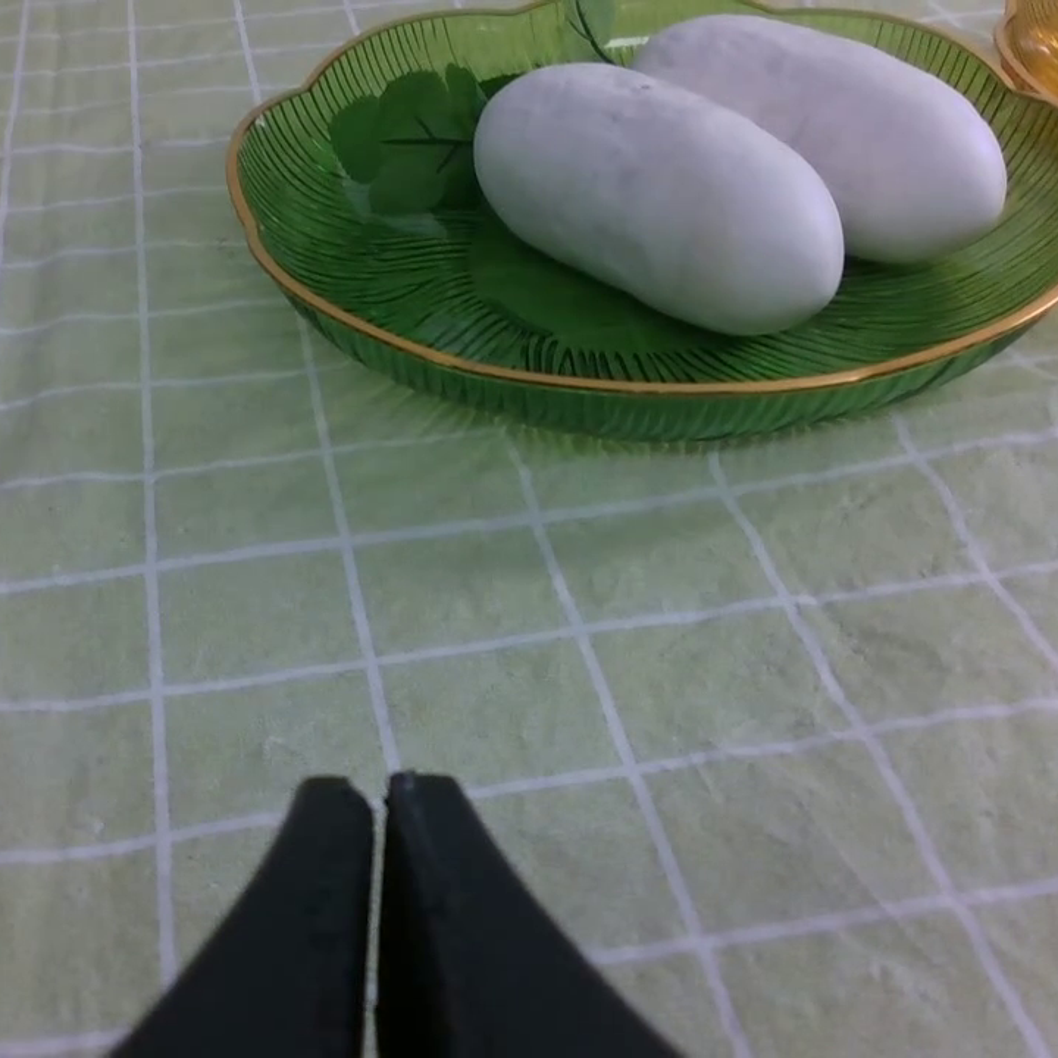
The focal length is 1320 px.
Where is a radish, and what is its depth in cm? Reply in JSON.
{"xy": [639, 181], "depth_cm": 36.1}
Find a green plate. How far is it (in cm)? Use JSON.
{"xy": [437, 299], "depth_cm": 40.3}
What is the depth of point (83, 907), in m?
0.25
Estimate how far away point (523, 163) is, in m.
0.39
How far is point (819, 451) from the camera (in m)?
0.34
